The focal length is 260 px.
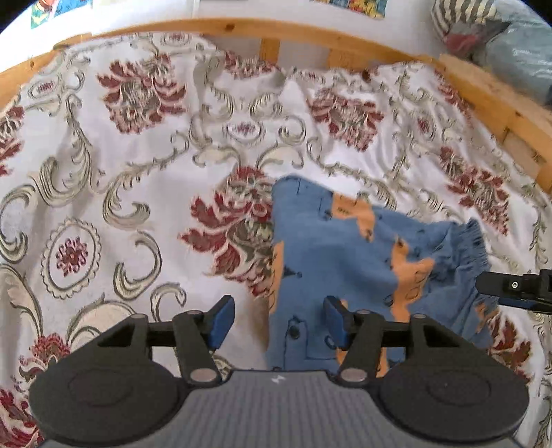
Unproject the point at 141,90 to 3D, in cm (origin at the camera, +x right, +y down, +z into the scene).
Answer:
(-21.7, -23.3, 31.1)

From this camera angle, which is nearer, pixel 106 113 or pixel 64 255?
pixel 64 255

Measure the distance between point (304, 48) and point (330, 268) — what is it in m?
0.631

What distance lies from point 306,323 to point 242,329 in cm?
5.3

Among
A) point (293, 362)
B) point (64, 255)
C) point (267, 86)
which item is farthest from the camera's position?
point (267, 86)

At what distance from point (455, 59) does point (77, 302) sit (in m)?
1.020

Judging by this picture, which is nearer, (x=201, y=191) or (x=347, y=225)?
(x=347, y=225)

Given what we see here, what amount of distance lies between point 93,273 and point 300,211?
7.57 inches

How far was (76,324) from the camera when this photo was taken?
148 mm

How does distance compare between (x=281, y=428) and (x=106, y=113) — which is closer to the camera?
(x=281, y=428)

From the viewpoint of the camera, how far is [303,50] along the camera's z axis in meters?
0.538

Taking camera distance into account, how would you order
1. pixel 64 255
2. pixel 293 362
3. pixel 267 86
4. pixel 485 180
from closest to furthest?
1. pixel 293 362
2. pixel 64 255
3. pixel 485 180
4. pixel 267 86

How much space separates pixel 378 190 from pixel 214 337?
11.92 inches

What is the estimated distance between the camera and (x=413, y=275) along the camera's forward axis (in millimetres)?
188

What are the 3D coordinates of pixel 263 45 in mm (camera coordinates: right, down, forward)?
(-42, -488, 512)

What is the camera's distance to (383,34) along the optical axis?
55.0 cm

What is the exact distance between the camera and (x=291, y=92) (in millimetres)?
424

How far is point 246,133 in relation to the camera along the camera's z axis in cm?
35.6

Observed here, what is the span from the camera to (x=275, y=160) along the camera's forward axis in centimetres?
34.5

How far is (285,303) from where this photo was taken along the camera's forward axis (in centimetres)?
16.4

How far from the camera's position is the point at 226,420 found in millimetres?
42

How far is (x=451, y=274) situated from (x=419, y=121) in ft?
1.308

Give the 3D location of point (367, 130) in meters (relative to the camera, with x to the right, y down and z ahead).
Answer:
(0.157, -0.195, 0.412)
